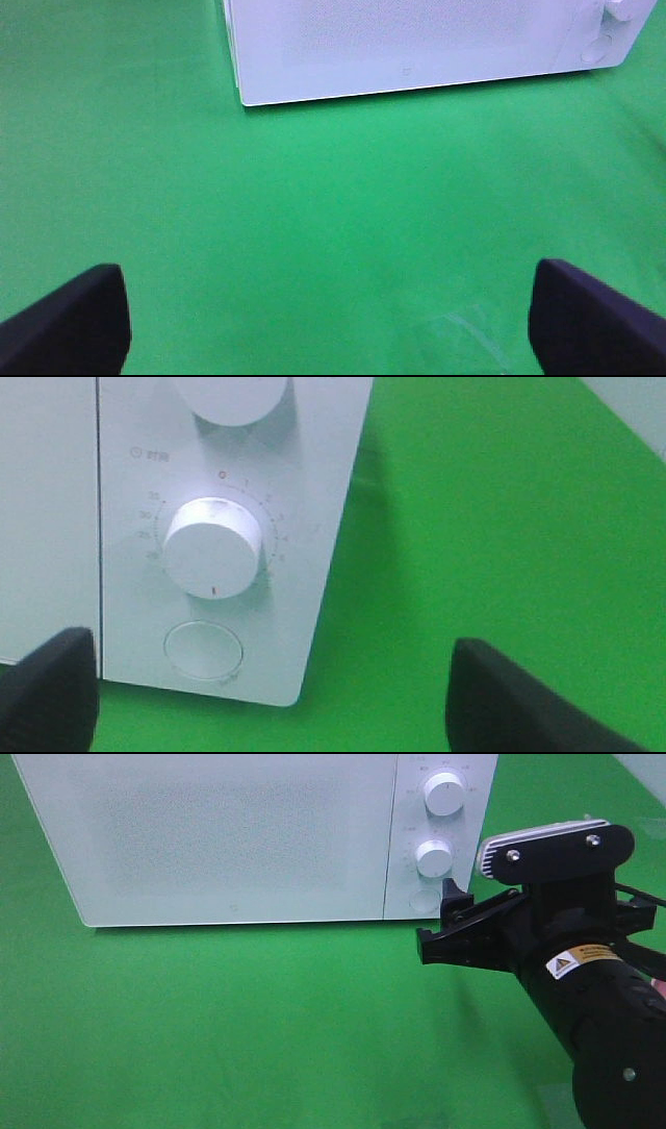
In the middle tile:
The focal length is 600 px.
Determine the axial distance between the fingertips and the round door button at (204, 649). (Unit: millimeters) 125
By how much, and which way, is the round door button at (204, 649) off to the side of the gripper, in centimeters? left by 3.0
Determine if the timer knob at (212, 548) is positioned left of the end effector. yes
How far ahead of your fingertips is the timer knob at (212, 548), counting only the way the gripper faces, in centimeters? 10.0
